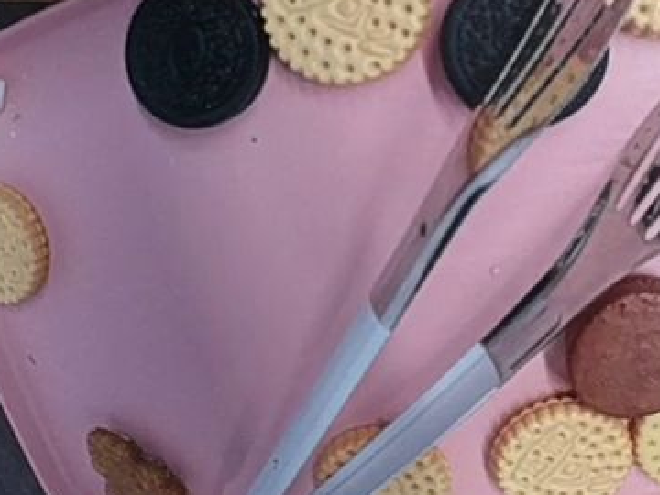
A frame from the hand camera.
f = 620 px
* **depth reading for the spot at (22, 253) (centimetres):** 21.3
* **Euclidean the spot at (22, 253)–the spot at (503, 66) (centimetres):** 17.9
* **the spot at (626, 32) distance to camera (centimetres):** 15.3
* **camera-to-spot at (303, 319) distance (centimetres):** 20.5
* **the spot at (171, 6) z distance from camera (centimetres):** 17.1
* **the spot at (604, 41) z distance from camera (centimetres):** 10.9
* **distance from camera to the spot at (503, 66) (centimetres):** 15.4
* **range to the spot at (530, 319) (centimetres):** 16.3
